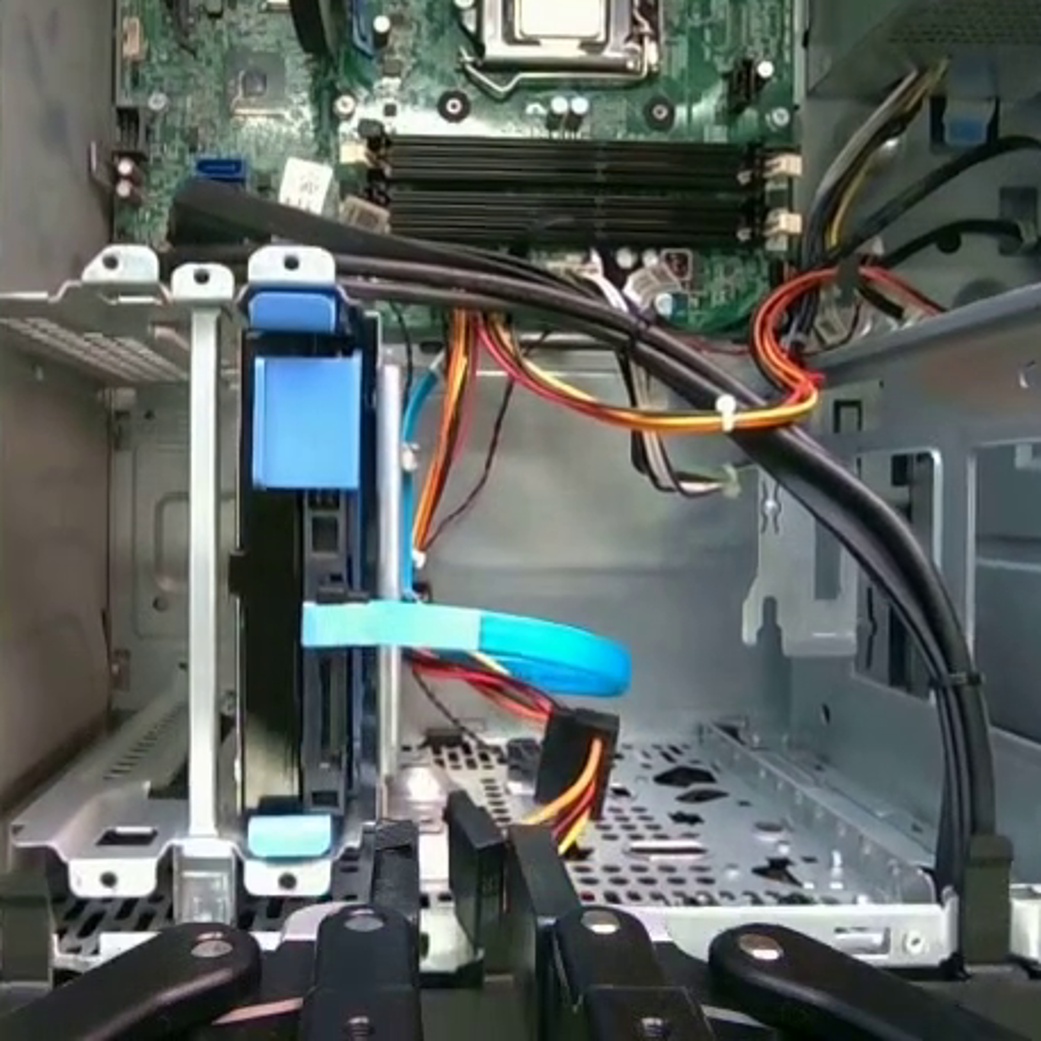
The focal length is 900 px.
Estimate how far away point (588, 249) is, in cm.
31.9
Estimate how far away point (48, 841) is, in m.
0.181
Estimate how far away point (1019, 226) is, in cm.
33.6
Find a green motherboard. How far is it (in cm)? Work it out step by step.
Pixel: (217, 74)
Opposite edges: (119, 96), (793, 96)
Span in pixels = 793 - 119 = 674 px
Real span: about 24.5 cm
Distance from the camera = focal length * real span / span in pixels = 900 * 24.5 / 674 = 32.7 cm
